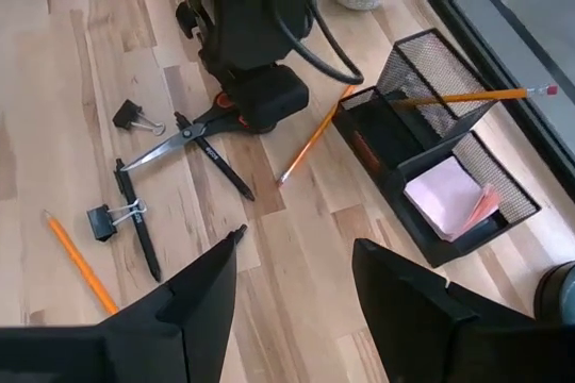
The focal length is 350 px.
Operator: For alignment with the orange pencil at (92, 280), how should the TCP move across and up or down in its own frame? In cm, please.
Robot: It's 17.7cm to the left and 13.6cm down in the gripper's frame.
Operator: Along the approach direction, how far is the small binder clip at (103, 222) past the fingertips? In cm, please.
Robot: Around 21.2cm forward.
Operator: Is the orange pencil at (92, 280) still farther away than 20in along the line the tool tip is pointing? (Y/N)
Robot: N
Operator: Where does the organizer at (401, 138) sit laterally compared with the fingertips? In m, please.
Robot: Something like 0.138m to the right.
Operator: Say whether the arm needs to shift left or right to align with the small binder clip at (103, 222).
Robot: Left, no doubt.
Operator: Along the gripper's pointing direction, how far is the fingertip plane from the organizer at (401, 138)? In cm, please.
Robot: 28.4cm in the pointing direction.
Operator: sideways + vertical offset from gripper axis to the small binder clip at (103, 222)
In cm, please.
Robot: Shift 17.3cm to the left and 9.2cm down.
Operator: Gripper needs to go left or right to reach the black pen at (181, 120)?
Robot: Looks like left.
